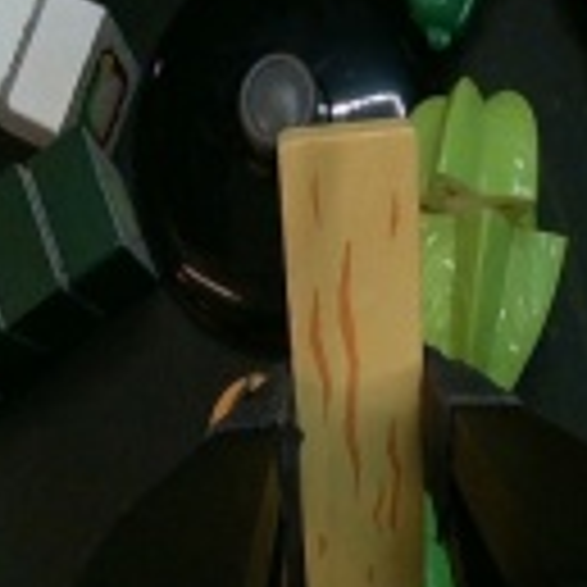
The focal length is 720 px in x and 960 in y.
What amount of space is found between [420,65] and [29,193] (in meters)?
0.129

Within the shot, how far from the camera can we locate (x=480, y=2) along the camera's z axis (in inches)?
10.03

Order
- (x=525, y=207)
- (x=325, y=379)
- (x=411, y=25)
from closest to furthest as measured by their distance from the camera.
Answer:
(x=325, y=379) < (x=525, y=207) < (x=411, y=25)

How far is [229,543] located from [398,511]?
0.173 feet

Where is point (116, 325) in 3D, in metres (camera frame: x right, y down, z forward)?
(-0.060, 0.008, 0.246)

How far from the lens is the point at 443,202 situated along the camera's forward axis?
0.670 ft

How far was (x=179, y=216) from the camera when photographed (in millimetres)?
238

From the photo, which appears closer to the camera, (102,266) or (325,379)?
(325,379)

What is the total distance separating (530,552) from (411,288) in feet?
0.157

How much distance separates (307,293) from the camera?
0.123 metres

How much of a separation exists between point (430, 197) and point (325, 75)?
0.051 m

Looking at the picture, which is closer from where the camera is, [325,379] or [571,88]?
[325,379]

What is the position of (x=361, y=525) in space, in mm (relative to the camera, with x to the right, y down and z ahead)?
(13, 32, 130)

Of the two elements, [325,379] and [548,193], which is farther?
[548,193]

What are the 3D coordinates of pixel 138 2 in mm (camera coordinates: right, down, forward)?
(-57, -82, 270)

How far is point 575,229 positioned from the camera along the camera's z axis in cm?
23.6

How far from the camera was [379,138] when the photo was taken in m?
0.118

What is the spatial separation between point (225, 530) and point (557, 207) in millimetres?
185

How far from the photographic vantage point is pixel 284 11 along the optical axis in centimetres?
24.1

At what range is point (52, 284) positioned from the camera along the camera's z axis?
21.0cm

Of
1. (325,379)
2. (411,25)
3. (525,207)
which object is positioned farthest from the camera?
(411,25)

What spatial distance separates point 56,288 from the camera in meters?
0.210

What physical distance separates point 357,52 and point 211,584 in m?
0.179
